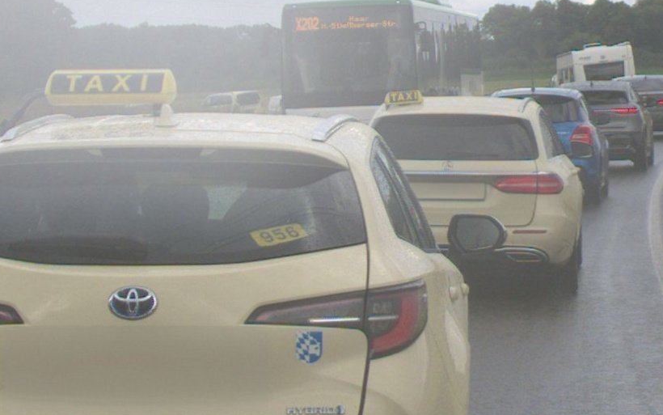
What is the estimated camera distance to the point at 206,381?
23.8ft

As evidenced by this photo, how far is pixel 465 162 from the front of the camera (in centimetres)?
1963

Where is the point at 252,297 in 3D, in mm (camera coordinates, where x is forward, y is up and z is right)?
(7202, -231, -204)

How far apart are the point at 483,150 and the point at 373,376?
12573 mm

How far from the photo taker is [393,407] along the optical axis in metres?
7.23

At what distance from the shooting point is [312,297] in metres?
7.24

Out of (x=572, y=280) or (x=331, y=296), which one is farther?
(x=572, y=280)

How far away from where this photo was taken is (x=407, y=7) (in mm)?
50853

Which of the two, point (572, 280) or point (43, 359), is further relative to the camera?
point (572, 280)

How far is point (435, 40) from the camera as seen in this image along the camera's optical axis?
171 ft

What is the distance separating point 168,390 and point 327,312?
18.3 inches

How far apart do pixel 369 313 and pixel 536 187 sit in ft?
40.7

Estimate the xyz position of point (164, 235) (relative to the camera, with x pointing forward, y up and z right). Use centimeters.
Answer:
(782, -8, -47)

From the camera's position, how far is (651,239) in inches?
1068

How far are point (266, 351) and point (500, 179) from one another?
1261 centimetres

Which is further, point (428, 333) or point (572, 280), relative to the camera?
point (572, 280)

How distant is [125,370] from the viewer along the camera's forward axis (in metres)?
7.26

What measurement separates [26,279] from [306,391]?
794 mm

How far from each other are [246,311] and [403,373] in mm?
435

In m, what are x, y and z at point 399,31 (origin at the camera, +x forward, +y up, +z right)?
(50.98, 3.21, 1.24)

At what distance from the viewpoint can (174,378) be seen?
7176 mm
